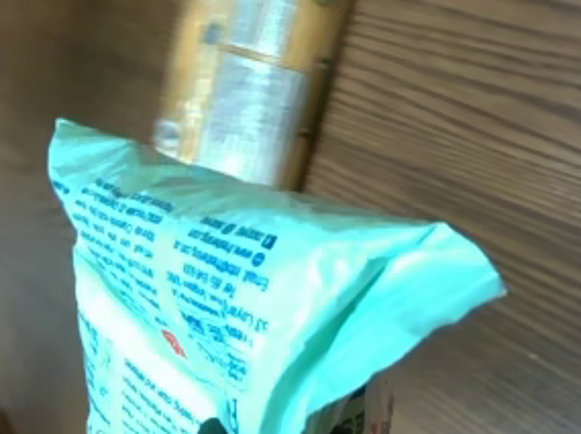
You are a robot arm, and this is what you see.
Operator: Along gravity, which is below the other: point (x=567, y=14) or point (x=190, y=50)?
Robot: point (x=567, y=14)
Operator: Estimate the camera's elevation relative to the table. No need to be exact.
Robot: about 8 inches
